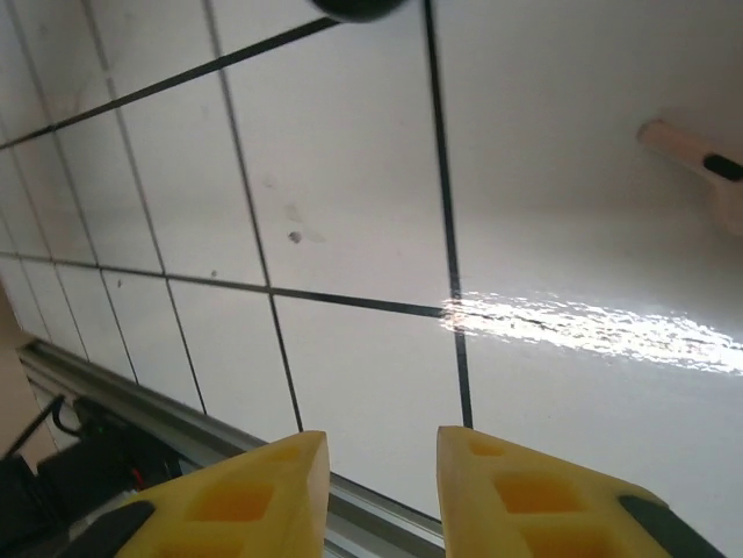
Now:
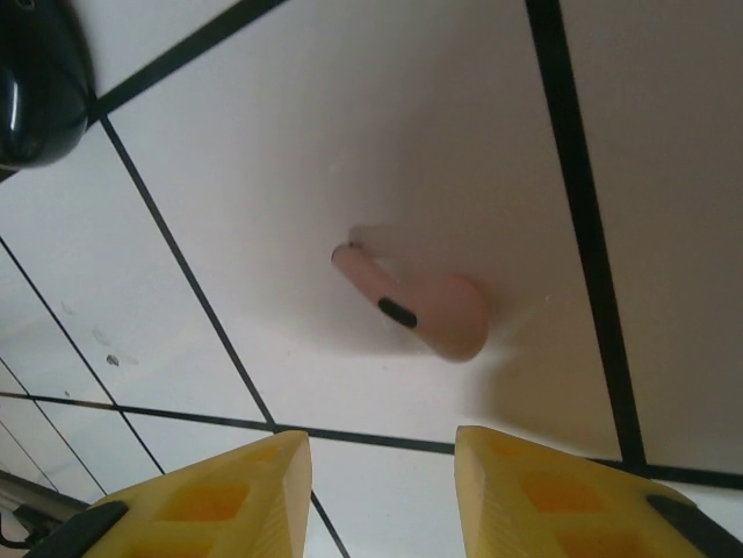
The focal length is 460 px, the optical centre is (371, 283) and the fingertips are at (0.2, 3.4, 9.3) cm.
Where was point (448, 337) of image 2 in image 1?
out of view
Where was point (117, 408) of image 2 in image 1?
[269, 291]
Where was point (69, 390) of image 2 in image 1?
[218, 269]
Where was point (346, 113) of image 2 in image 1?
out of view
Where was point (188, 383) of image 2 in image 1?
[375, 264]
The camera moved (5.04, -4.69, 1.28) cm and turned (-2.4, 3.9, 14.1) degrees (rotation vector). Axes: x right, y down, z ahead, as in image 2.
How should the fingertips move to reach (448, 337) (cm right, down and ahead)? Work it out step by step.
In image 1: out of view, so can't triangulate
Depth ≈ 8.1 cm
Right of the camera = (x − centre x) × depth ÷ focal length = (448 − 371) × 8.1 ÷ 460 = 1.4 cm
Down from the camera = (y − centre y) × depth ÷ focal length = (337 − 283) × 8.1 ÷ 460 = 1.0 cm
Offset = (right, down, depth) − fingertips = (1.4, 1.0, 8.1) − (0.2, 3.4, 9.3) = (1.2, -2.4, -1.2) cm
Between the fingers? no
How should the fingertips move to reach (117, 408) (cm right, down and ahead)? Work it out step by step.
In image 1: (269, 291)
Lens distortion: small
With the camera's turn undone = (269, 291) rotated by (2.4, -3.9, -14.1) degrees = (239, 301)
Shift in x = 239 − 117 = 122 px
Pixels from centre = 239 − 371 = -132 px
Depth = (focal length × move right − pixels from centre × move ahead) ÷ shift = (460 × 5.04 − (-132) × 1.28) ÷ 122 = (2318.4 − (-168.96)) ÷ 122 = 2487.36 ÷ 122 = 20.4 cm
Right of the camera = (x − centre x) × depth ÷ focal length = (117 − 371) × 20.4 ÷ 460 = -11.3 cm
Down from the camera = (y − centre y) × depth ÷ focal length = (408 − 283) × 20.4 ÷ 460 = 5.5 cm
Offset = (right, down, depth) − fingertips = (-11.3, 5.5, 20.4) − (0.2, 3.4, 9.3) = (-11.5, 2.1, 11.1) cm
Between the fingers? no
